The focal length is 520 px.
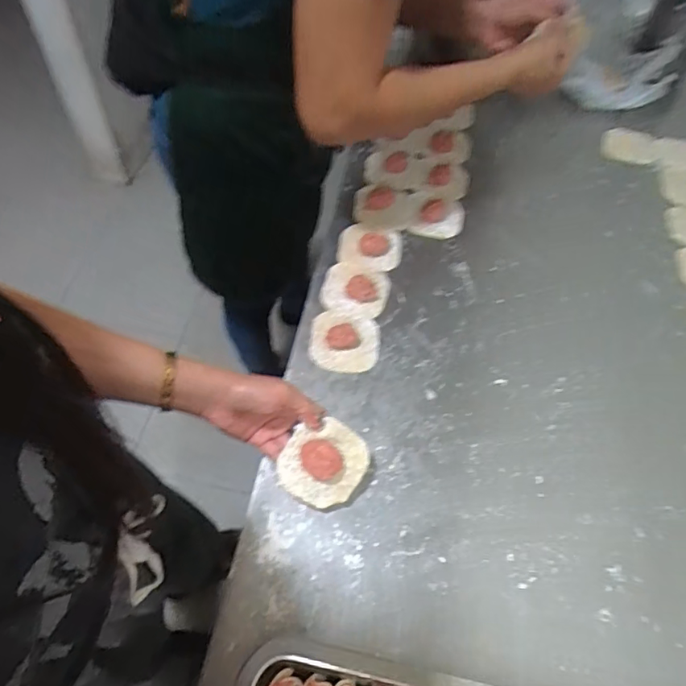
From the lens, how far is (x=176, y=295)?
6.915 ft

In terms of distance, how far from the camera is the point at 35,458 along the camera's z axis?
23.3 cm

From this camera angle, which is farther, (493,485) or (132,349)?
(493,485)

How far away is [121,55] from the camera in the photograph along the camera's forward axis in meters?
0.774

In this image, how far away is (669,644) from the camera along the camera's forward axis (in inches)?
18.31

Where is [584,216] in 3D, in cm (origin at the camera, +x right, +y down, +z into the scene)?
(34.8, -18.3, 75.4)

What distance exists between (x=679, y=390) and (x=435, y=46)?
642mm

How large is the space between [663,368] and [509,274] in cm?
21.2

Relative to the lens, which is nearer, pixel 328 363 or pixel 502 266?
pixel 328 363

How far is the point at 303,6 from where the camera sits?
2.211ft

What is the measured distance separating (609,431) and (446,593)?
0.836 feet

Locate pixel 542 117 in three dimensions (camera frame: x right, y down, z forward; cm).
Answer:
(32.3, -36.5, 84.7)

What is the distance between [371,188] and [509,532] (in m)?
0.486

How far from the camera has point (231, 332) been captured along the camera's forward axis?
1.229 m

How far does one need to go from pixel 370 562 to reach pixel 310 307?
0.303 m

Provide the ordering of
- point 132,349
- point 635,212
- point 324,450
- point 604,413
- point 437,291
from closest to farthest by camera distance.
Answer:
point 132,349 → point 324,450 → point 604,413 → point 437,291 → point 635,212

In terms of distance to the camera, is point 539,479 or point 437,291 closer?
point 539,479

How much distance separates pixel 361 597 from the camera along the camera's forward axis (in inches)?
18.78

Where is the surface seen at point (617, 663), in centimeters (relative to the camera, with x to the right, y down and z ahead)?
(23.9, 27.9, 45.5)

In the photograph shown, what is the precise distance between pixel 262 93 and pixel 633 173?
570 millimetres

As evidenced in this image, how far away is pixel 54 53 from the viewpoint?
161.8 cm

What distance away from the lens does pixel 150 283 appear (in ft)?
6.786

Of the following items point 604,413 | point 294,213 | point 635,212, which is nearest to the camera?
point 604,413
